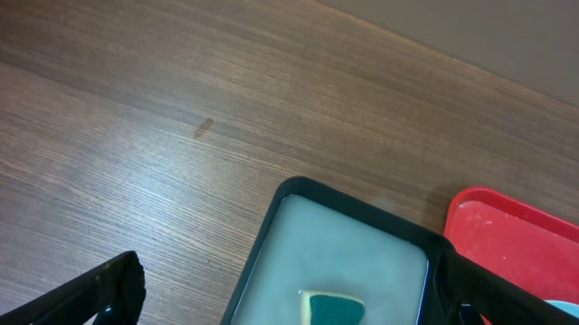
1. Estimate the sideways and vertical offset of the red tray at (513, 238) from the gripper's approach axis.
Right 25.8 cm; down 15.4 cm
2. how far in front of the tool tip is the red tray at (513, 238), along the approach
19.3 cm
